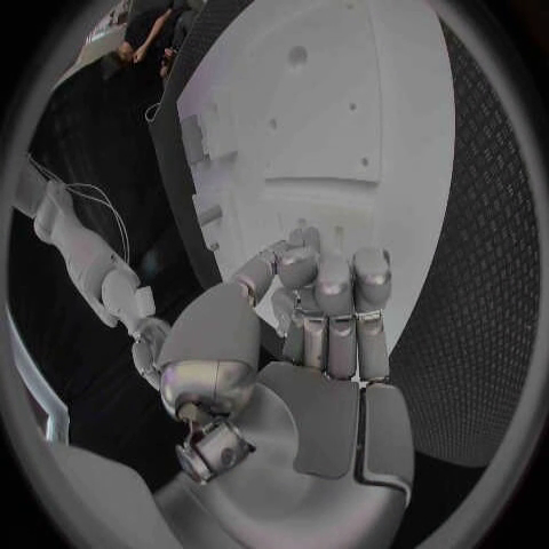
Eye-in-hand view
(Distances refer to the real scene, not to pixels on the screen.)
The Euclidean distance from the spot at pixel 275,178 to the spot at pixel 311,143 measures 5.5 centimeters.
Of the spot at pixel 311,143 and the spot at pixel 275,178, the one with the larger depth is the spot at pixel 275,178.
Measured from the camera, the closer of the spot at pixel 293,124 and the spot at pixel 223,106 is the spot at pixel 293,124.
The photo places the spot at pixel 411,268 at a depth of 9.4 centimeters.
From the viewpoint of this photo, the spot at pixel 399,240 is 9.4 centimeters away.
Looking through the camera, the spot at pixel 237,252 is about 24.7 centimeters away.
